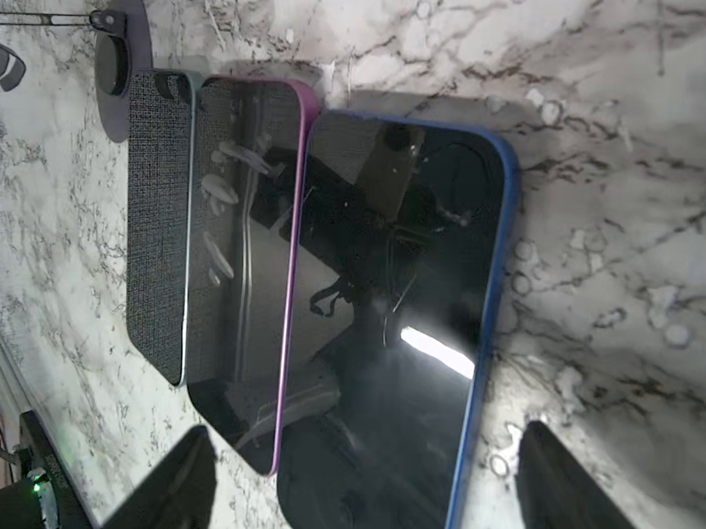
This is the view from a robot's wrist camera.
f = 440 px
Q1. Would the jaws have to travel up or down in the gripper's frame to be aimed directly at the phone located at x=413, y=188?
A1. Up

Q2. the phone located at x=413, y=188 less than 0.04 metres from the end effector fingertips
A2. No

